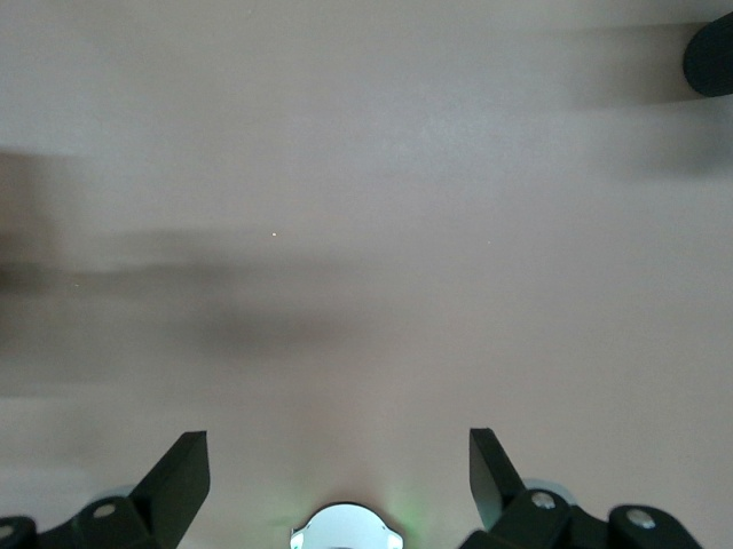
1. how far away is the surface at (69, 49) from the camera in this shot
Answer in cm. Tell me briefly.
Maybe 60.6cm.
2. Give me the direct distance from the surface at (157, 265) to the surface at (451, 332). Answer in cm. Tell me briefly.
Approximately 45.6cm.
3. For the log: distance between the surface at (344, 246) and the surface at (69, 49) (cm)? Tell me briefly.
Roughly 46.6cm.
